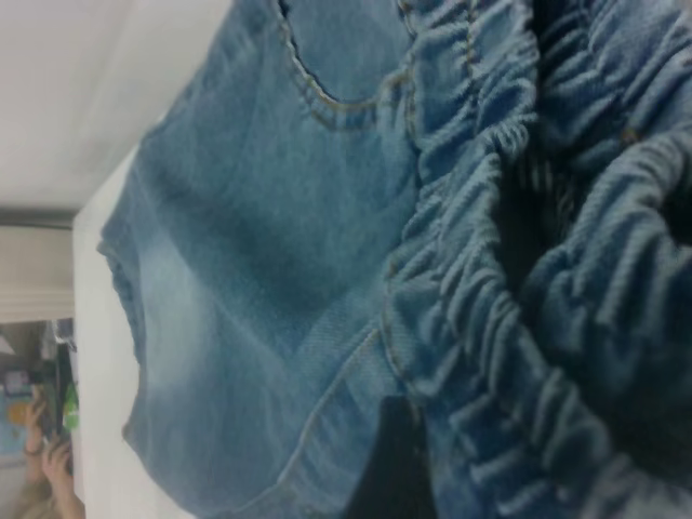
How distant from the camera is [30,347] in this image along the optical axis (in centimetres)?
233.6

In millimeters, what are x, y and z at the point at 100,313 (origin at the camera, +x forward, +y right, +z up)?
(784, -285, -55)

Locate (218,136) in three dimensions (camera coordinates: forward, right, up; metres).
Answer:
(0.326, -0.060, 0.064)

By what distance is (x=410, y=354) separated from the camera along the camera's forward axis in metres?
0.15

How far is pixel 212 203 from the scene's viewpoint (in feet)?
1.06

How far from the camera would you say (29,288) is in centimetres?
100.1

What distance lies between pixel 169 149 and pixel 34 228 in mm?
729

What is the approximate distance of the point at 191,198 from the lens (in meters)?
0.34

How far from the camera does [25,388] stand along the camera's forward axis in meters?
2.42

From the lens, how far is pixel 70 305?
3.429 ft

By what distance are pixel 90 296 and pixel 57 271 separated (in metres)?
0.22

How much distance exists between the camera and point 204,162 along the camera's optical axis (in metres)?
0.34

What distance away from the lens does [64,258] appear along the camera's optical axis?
3.362ft

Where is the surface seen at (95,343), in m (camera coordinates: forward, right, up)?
(0.802, -0.296, -0.093)
